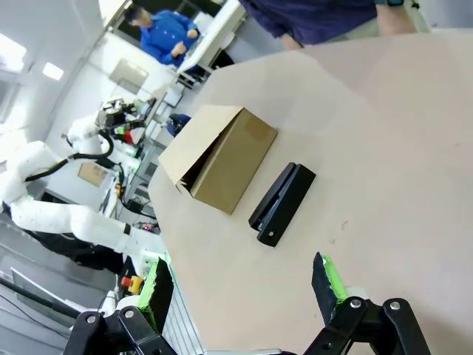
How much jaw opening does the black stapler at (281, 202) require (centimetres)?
5.1
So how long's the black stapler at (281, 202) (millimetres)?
119
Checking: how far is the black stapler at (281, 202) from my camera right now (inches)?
14.3
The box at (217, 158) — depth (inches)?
18.4
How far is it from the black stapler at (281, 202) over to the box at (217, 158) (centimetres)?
15.7
